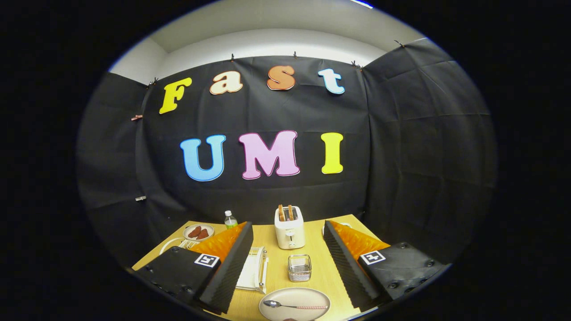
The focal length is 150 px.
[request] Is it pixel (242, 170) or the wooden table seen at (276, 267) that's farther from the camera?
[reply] Pixel (242, 170)
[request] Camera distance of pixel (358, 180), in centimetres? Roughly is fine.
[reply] Roughly 97 centimetres
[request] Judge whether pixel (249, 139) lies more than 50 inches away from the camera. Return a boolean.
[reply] False
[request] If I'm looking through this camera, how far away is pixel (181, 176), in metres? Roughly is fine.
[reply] Roughly 0.79 metres
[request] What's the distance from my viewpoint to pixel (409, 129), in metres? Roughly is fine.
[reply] Roughly 0.66 metres
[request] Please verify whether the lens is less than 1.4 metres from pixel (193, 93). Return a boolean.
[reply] True
